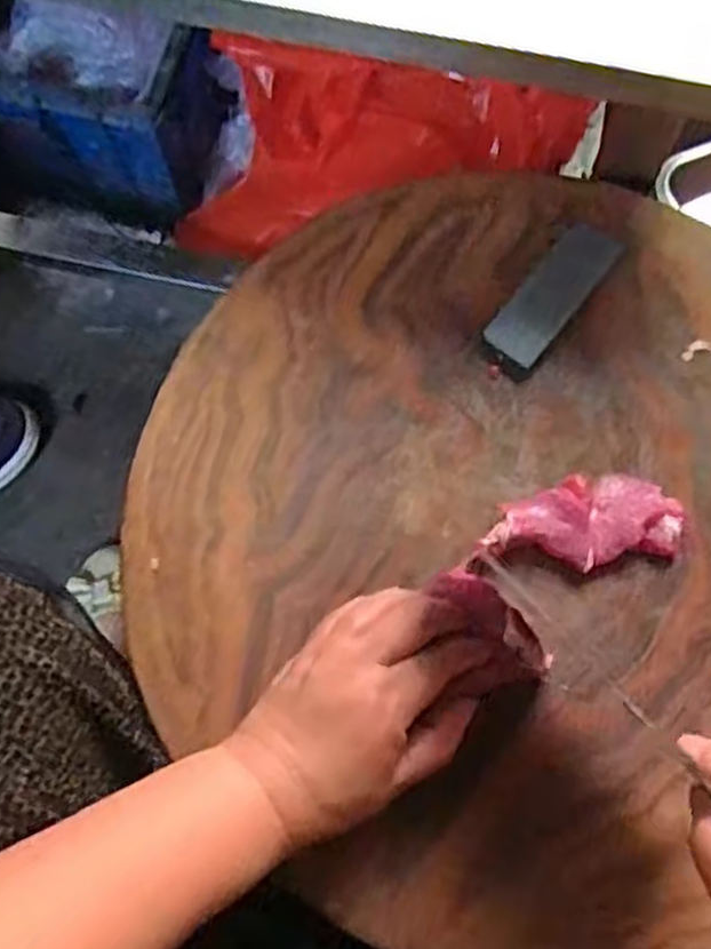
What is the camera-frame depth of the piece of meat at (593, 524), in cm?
49.0
